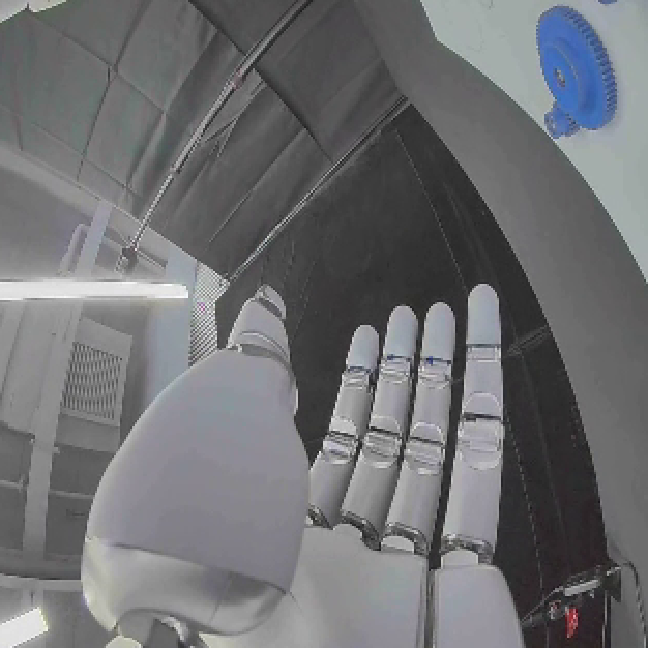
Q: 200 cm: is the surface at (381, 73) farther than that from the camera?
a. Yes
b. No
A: b.
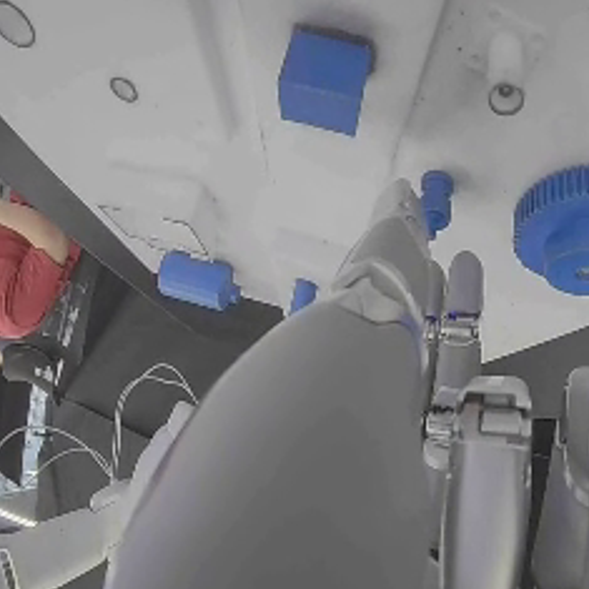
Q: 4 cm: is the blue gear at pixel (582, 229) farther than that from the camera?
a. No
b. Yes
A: b.
